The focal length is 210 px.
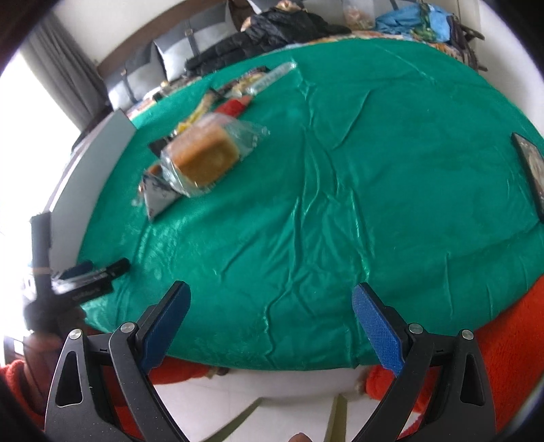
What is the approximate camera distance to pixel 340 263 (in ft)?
0.489

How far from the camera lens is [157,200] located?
234 millimetres

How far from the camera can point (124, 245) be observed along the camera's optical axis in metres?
0.245

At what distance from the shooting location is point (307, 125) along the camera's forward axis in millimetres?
240

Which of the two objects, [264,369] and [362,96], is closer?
[264,369]

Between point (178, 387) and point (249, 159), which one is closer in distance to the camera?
point (249, 159)

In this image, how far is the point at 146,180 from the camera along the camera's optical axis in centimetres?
22.1

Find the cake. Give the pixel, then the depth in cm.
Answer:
[203,156], 21.4 cm

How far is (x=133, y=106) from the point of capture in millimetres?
1124

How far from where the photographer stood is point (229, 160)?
0.231 metres

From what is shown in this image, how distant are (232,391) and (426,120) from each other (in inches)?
34.34

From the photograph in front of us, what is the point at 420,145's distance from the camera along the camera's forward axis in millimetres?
174

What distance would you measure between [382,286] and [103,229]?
40.9 cm

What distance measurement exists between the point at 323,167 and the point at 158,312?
185mm

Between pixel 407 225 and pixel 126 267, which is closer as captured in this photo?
pixel 407 225

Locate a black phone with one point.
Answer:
(532, 169)

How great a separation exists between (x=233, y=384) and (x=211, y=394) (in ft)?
0.373

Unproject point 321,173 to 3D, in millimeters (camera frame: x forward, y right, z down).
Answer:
(195, 51, -50)

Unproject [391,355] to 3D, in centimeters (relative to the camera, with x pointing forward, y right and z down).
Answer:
(6.1, 4.8, 5.1)
